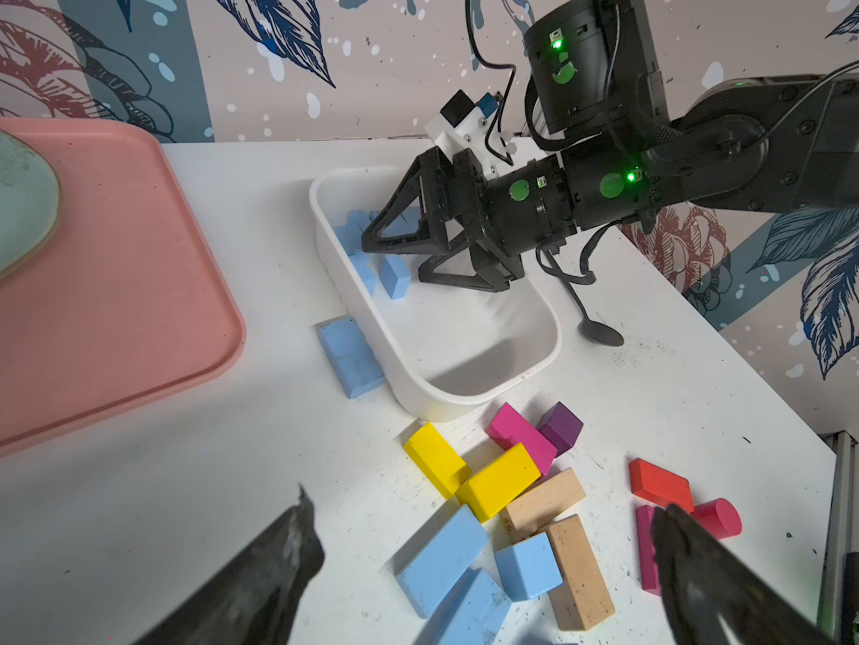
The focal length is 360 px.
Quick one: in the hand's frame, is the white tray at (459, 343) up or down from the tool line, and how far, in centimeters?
The up/down offset of the white tray at (459, 343) from the tool axis, in the gripper's own frame, is 9.8 centimeters down.
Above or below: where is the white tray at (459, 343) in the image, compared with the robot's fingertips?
The white tray at (459, 343) appears above the robot's fingertips in the image.
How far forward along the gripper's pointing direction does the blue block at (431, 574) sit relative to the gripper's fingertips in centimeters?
7.3 centimeters more.
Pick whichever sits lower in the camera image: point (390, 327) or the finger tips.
In the camera image, the finger tips appear lower than point (390, 327).
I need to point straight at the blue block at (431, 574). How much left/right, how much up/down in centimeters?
Needs 3.1 centimeters to the left and 15.2 centimeters down to point at the blue block at (431, 574).
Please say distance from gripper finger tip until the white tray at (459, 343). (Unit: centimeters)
Approximately 26.6 centimeters.
